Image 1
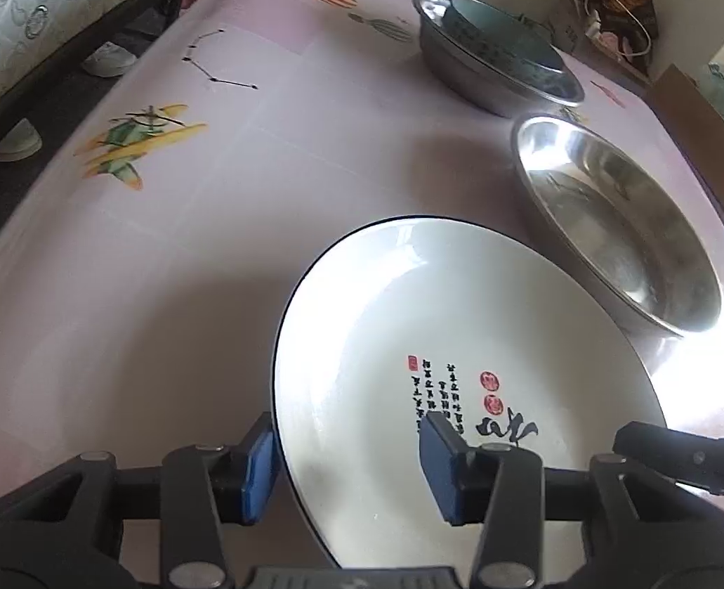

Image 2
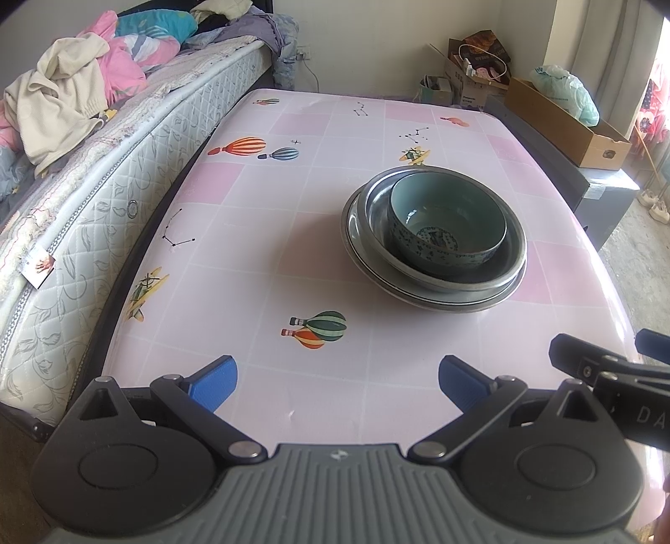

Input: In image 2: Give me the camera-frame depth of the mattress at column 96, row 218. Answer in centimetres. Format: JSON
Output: {"value_cm": 47.8}
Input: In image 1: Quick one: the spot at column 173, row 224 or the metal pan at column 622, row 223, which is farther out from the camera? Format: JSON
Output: {"value": "metal pan at column 622, row 223"}
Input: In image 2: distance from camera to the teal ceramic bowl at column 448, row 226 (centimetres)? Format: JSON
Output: {"value_cm": 31.3}
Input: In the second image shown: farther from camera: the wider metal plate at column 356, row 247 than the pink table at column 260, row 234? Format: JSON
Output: {"value": false}
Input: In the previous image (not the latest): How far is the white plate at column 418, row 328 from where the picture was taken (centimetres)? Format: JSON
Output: {"value_cm": 20.1}
